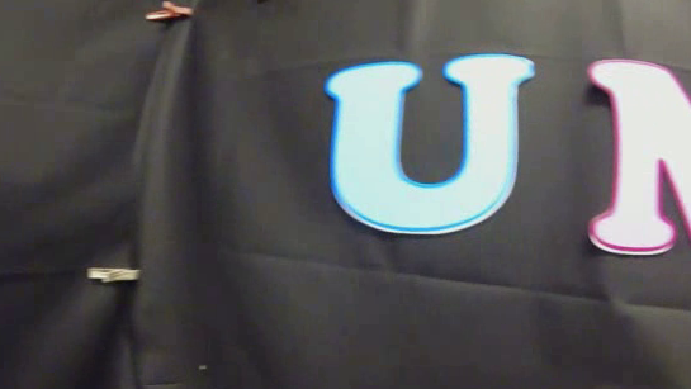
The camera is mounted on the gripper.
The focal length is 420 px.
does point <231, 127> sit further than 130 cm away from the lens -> no
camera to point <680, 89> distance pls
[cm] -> 44.9 cm
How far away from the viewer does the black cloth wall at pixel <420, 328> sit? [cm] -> 55.7 cm
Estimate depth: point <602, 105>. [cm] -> 50.2 cm
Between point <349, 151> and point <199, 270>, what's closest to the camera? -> point <349, 151>
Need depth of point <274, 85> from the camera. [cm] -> 77.1 cm
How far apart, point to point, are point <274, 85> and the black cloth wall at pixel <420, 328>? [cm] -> 56.5 cm
